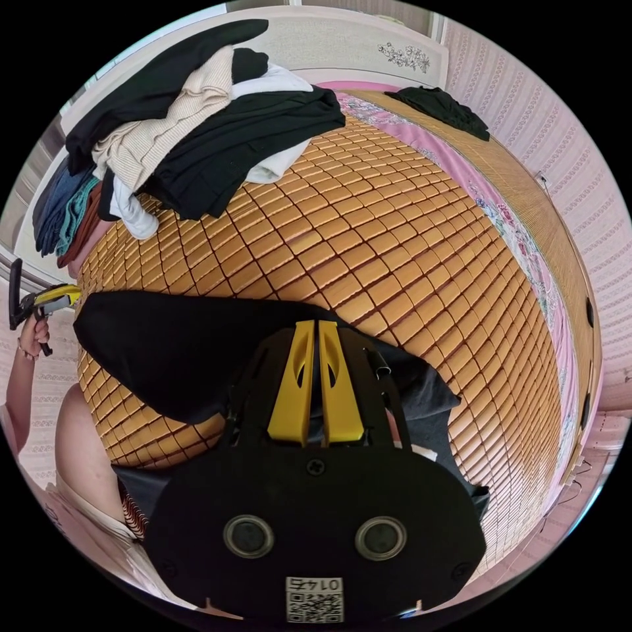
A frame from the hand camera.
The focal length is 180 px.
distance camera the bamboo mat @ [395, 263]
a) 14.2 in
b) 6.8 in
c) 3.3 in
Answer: b) 6.8 in
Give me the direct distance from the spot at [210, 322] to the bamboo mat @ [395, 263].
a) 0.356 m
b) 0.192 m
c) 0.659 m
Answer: b) 0.192 m
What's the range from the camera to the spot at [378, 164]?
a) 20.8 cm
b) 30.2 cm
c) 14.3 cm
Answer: a) 20.8 cm
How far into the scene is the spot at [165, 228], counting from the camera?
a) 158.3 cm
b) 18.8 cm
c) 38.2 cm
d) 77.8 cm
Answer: b) 18.8 cm
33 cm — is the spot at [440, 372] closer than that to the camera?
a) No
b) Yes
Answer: b) Yes
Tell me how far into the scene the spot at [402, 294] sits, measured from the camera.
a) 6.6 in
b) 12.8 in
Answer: a) 6.6 in
